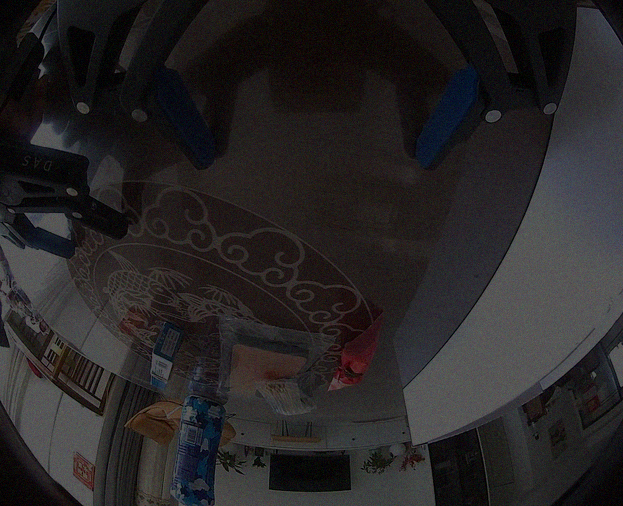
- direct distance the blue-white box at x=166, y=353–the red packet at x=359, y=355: 177 mm
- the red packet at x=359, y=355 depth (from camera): 172 mm
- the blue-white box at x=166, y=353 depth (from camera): 173 mm
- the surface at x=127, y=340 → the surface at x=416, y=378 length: 418 mm
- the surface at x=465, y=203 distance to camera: 128 mm
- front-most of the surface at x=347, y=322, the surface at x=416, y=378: The surface at x=347, y=322
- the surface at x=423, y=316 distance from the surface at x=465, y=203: 111 mm
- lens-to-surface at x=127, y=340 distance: 242 mm
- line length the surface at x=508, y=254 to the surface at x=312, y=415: 444 mm
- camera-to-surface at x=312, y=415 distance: 379 mm
